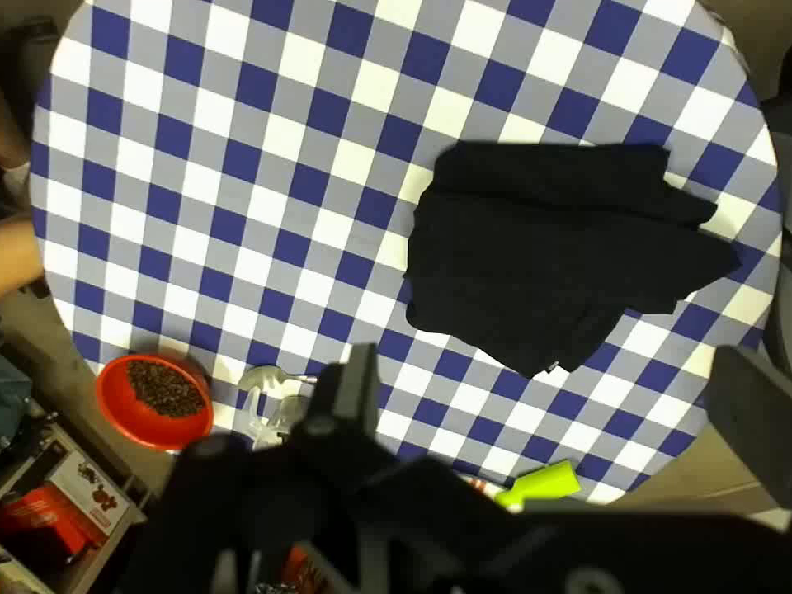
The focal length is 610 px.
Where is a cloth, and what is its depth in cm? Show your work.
Position in the image: (558, 256)
Opposite edges: (407, 258), (740, 262)
Apparent size = √((740 − 407)² + (262 − 258)²) = 333 px
Real size ≈ 37.8 cm
Depth = focal length × real size ÷ apparent size = 610 × 37.8 ÷ 333 = 69.2 cm
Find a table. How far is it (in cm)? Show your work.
Position in the image: (261, 206)
Opposite edges: (44, 251), (779, 251)
Apparent size = 779 − 44 = 735 px
Real size ≈ 91.7 cm
Depth = focal length × real size ÷ apparent size = 610 × 91.7 ÷ 735 = 76.1 cm
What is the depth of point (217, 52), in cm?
65.8
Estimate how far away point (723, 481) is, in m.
2.036
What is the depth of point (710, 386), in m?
0.162
